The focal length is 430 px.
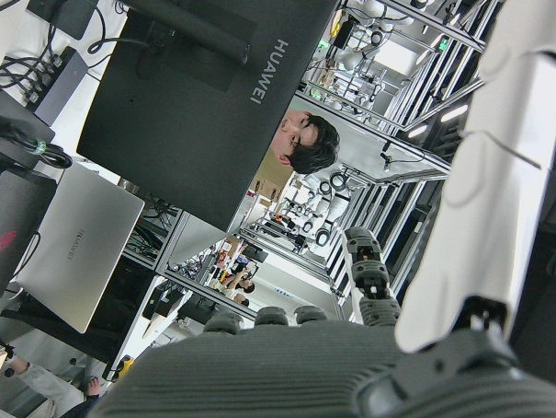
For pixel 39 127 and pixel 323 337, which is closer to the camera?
pixel 323 337

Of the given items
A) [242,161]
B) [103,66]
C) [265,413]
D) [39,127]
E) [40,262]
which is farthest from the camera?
[40,262]

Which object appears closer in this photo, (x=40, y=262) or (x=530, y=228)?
(x=530, y=228)

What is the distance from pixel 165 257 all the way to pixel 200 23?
5.833 feet

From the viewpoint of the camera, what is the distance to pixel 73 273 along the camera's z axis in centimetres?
91.7

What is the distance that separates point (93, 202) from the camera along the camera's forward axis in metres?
0.910

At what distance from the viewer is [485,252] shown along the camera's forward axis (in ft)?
0.254

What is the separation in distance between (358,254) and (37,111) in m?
0.743

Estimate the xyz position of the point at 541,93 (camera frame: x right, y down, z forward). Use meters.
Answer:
(0.051, -0.022, 0.082)

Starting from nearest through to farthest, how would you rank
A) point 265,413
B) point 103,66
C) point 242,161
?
point 265,413 → point 242,161 → point 103,66

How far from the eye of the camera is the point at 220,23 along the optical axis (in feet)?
2.284

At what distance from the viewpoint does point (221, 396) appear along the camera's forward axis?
78 mm

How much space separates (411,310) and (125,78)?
75.2 centimetres

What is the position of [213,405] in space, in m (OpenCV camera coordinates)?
(-0.012, 0.035, 0.076)

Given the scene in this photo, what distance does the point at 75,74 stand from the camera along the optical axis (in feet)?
2.653

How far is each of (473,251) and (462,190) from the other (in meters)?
0.013

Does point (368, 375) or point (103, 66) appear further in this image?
point (103, 66)

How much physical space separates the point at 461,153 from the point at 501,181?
0.037 feet

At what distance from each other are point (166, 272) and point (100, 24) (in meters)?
1.643

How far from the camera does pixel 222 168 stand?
703mm

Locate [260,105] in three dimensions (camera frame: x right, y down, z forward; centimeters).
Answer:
(-2.8, -16.6, 68.7)

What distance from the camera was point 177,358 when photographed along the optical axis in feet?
0.293

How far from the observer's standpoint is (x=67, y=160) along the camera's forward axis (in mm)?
772
